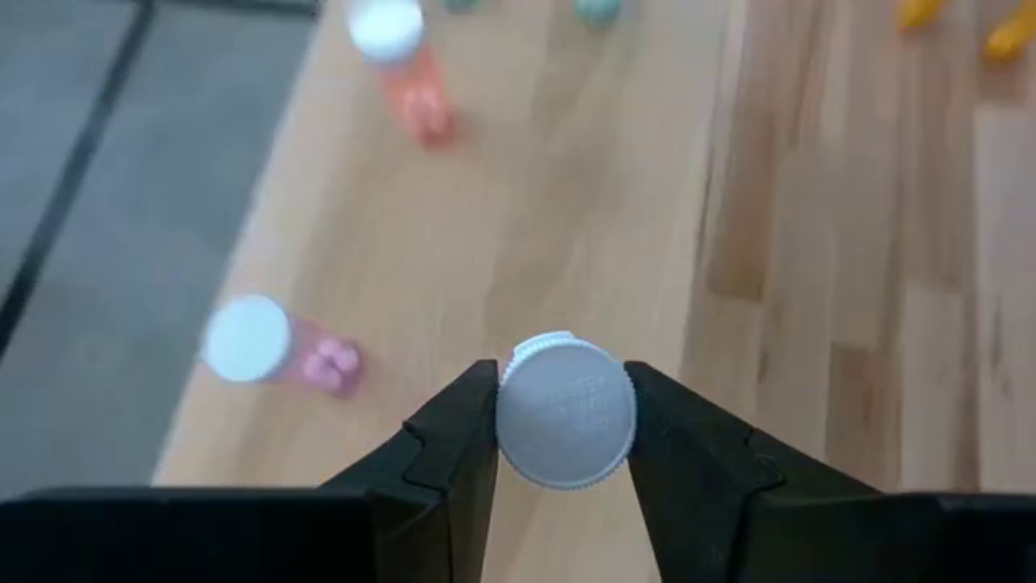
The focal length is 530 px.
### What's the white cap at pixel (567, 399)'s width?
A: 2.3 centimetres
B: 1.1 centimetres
A: 2.3 centimetres

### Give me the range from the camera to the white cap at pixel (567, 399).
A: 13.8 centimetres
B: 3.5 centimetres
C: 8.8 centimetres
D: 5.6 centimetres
C: 8.8 centimetres

